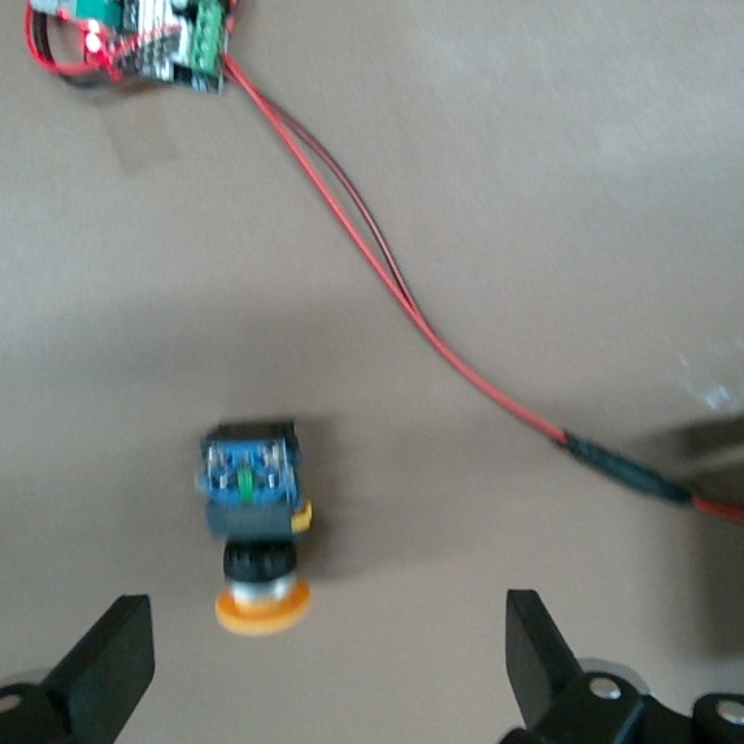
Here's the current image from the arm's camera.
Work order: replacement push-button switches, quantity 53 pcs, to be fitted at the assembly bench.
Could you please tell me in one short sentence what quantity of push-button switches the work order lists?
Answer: The work order lists 53 pcs of push-button switches.
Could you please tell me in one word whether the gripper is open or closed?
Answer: Open
Is the yellow-orange button at (254, 529) within 14 mm of the gripper's line of approach?
Answer: nope
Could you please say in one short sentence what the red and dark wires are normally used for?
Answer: They are normally used to carry electricity between electrical parts.
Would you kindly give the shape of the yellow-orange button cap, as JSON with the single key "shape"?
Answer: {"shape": "round"}
Tell me the distance from the viewpoint to the yellow-orange button at (254, 529). Answer in a sentence.
Answer: The yellow-orange button at (254, 529) sits 229 mm from the camera.
